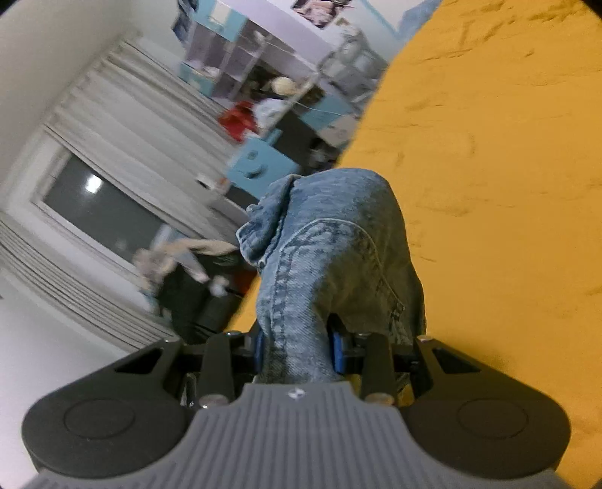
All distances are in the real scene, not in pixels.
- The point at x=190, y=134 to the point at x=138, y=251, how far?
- Approximately 1.31 meters.
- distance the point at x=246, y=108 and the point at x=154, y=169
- Approximately 1.11 meters.
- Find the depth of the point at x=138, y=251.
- Approximately 2.43 meters.
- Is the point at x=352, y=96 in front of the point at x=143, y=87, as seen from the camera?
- Yep.
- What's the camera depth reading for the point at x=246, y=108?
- Approximately 2.58 meters.
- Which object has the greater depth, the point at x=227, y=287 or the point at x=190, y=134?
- The point at x=190, y=134.
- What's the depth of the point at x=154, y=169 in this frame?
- Approximately 2.47 meters.
